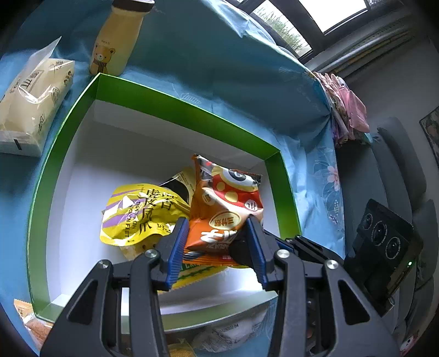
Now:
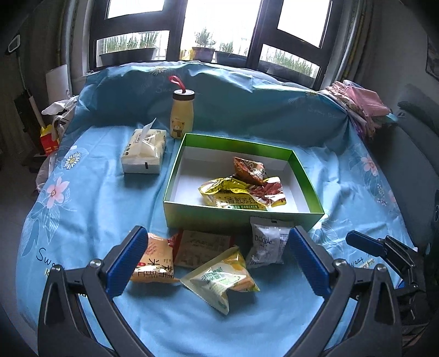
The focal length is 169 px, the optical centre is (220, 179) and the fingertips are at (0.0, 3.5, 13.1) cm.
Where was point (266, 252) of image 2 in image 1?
[228, 348]
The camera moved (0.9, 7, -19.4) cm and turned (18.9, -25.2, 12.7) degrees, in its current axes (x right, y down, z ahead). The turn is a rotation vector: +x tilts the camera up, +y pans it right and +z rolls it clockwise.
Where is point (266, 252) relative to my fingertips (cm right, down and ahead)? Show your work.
Same point in image 1: (228, 348)
Lens distortion: too large to triangulate
Depth by eye ~ 21.9 cm
Right of the camera ~ 6.6 cm
Down from the camera ~ 10.4 cm
Offset = (right, down, depth) - fingertips = (6.6, 10.4, 21.9) - (0.0, 3.5, 13.1) = (6.6, 6.9, 8.8) cm
Would the fingertips close on that exact spot? no
